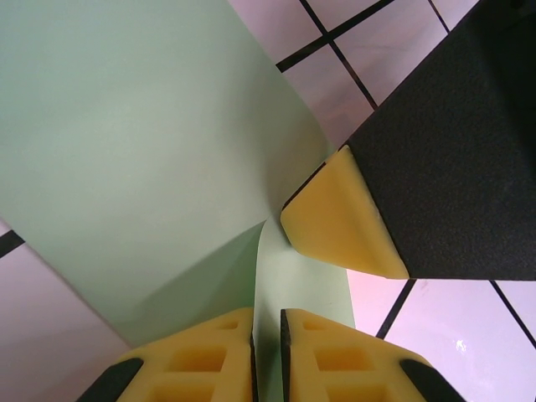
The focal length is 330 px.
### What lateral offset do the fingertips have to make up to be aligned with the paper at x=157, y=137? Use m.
0.033 meters left.

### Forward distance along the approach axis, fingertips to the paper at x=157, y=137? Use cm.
2.6 centimeters.

